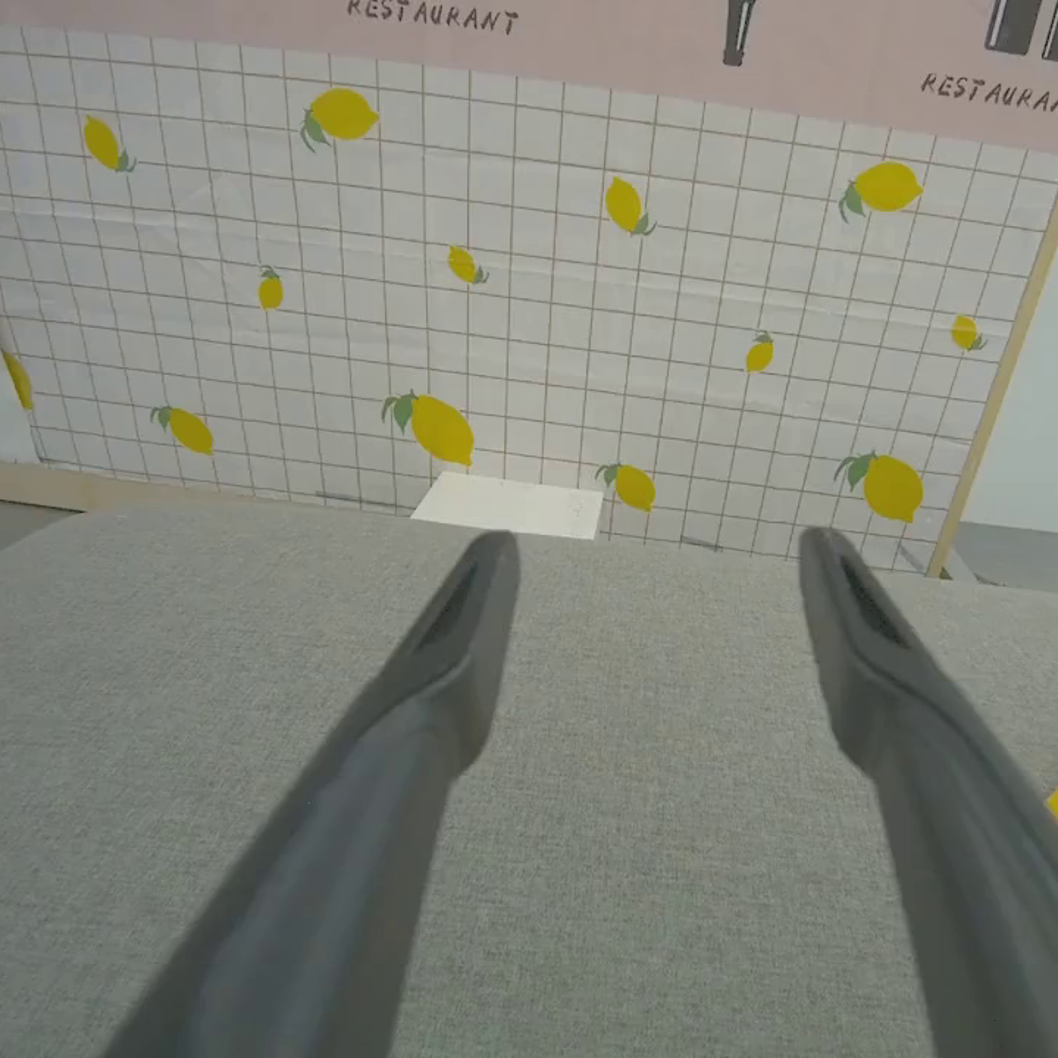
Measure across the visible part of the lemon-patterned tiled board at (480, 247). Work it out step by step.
Actual size ≈ 45.3 cm
Edge pixels: (453, 470), (501, 76)
Size in the image = √((501 − 453)² + (470 − 76)²) = 397 px
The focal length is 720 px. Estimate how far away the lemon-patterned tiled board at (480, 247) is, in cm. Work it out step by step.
Depth = focal length × actual size ÷ size in the image = 720 × 45.3 ÷ 397 = 82.2 cm
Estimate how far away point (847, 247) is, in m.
0.791
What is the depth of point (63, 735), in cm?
26.1
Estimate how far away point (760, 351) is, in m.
0.847
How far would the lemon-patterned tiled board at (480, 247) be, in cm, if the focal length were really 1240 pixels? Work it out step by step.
Depth = focal length × actual size ÷ size in the image = 1240 × 45.3 ÷ 397 = 141.5 cm
